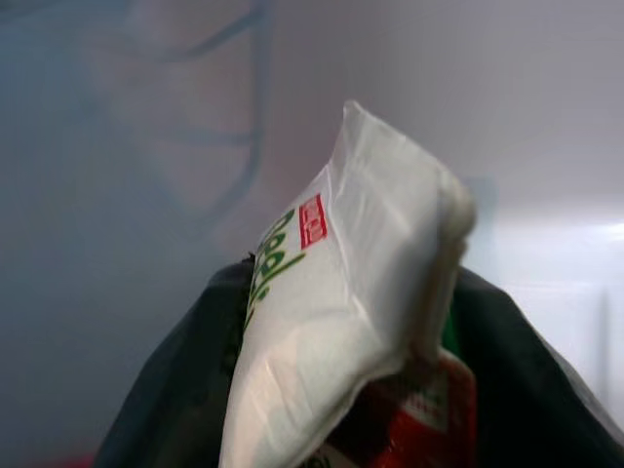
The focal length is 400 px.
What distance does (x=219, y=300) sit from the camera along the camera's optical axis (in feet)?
0.239

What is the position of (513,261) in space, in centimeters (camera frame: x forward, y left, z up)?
(17.7, -9.0, -1.2)

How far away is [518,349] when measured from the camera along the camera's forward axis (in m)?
0.063

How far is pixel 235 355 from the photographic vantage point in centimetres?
6.6

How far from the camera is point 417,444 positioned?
0.063m

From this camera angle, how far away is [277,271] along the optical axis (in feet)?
0.245

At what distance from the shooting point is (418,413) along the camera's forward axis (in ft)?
0.210

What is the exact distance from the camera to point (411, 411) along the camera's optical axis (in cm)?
6.5

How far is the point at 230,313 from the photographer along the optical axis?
70 millimetres

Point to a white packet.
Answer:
(341,293)

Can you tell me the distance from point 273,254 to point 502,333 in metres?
0.044

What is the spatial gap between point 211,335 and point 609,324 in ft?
0.480

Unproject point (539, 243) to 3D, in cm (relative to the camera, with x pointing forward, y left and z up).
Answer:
(17.5, -10.1, -0.4)
